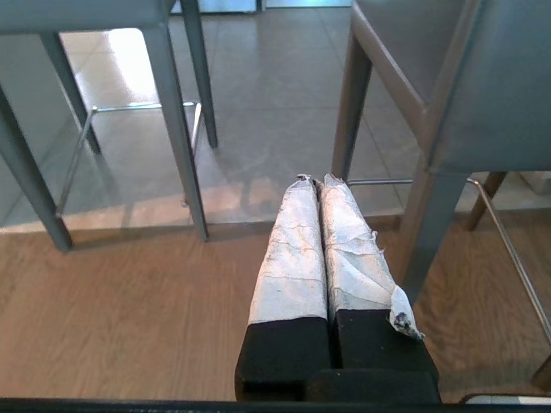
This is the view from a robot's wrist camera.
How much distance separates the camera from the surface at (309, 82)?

163 centimetres

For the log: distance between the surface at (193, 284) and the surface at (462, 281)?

65 centimetres

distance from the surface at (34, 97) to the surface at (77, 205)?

42 centimetres

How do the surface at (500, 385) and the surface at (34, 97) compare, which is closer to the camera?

the surface at (500, 385)

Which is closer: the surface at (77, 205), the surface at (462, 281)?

the surface at (462, 281)

